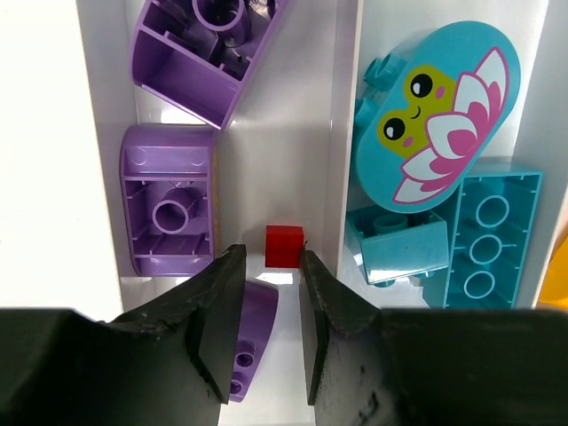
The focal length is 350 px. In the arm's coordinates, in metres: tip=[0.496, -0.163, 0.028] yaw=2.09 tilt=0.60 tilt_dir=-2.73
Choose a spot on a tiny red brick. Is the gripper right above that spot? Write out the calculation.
Tiny red brick: pixel (286, 245)
Spot straight below the gripper: (269, 254)
Gap right in the picture: about 0.007 m
Gap up in the picture: about 0.004 m
Picture right, in the arm's axes = (cos(yaw), sin(yaw)) = (cos(2.09), sin(2.09)) = (-0.496, 0.868)
Picture up, in the arm's axes = (-sin(yaw), cos(yaw)) = (-0.868, -0.496)
Move = gap right * picture right + gap up * picture up = 0.007 * (-0.496, 0.868) + 0.004 * (-0.868, -0.496) = (-0.007, 0.004) m
New position = tip + move = (0.496, -0.163) + (-0.007, 0.004) = (0.489, -0.159) m
Distance to move = sqrt((-0.007)^2 + 0.004^2) = 0.008 m
Lined up (within 0.02 m)? 0.008 < 0.02, so yes
